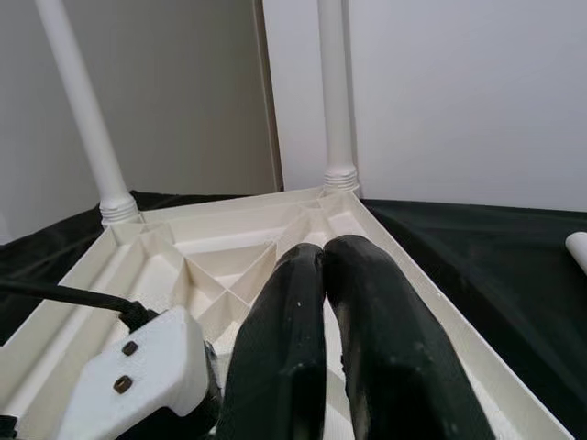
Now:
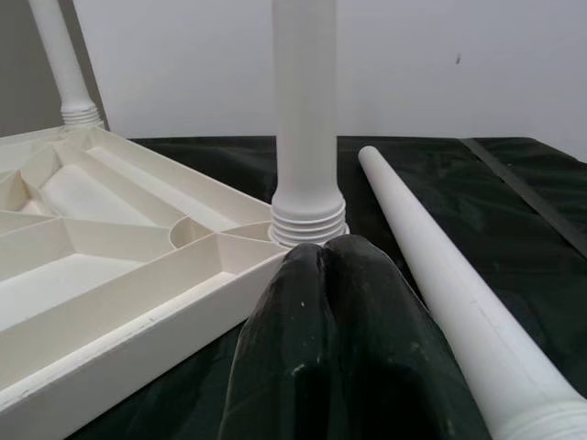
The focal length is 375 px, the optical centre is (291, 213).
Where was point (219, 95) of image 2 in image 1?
[397, 165]
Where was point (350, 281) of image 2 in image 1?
on the gripper
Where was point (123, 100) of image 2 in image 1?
[306, 168]
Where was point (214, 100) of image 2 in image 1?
[391, 170]
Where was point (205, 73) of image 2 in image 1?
[385, 145]
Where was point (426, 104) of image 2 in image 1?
out of view
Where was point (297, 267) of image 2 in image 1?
on the gripper
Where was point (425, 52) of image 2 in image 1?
out of view
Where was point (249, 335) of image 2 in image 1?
on the gripper
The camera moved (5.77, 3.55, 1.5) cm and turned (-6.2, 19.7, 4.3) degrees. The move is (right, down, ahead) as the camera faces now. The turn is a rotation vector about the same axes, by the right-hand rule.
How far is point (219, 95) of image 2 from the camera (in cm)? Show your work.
Match in image 1: (397, 165)
Lens distortion: small
Corrected for the turn = (397, 165) rotated by (6.2, -19.7, -4.3) degrees = (261, 122)
Shift in x = 261 − 219 = 42 px
Pixels from centre = 261 − 291 = -30 px
Depth = (focal length × move right − pixels from centre × move ahead) / shift = (375 × 5.77 − (-30) × 1.5) / 42 = (2163.75 − (-45)) / 42 = 2208.75 / 42 = 52.6 cm
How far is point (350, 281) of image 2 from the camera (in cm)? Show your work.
Match in image 1: it moves with the camera, so can't triangulate
Estimated depth ≈ 7.2 cm
